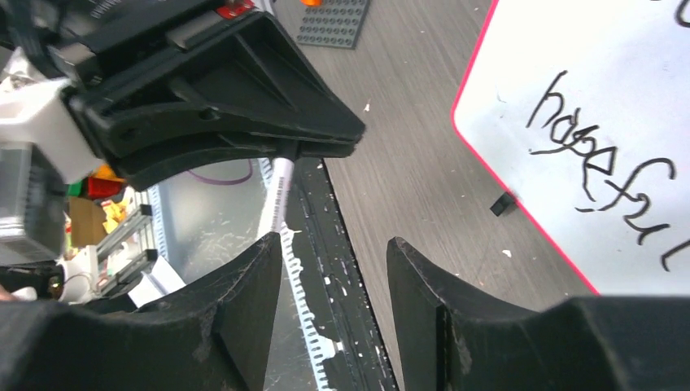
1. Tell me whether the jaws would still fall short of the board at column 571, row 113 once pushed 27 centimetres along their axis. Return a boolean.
false
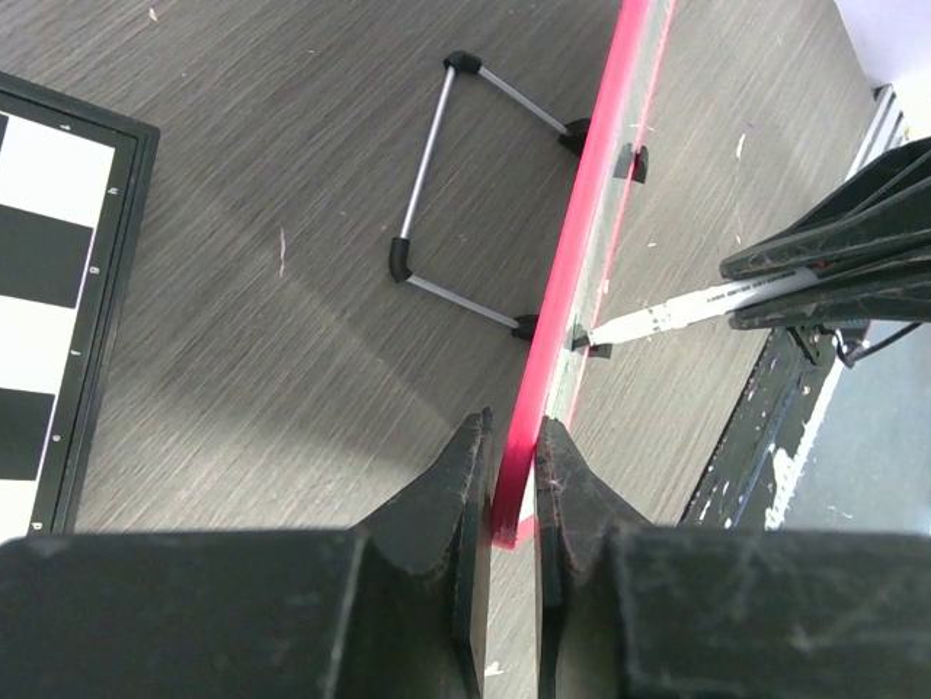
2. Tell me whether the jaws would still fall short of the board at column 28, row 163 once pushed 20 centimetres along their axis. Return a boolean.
false
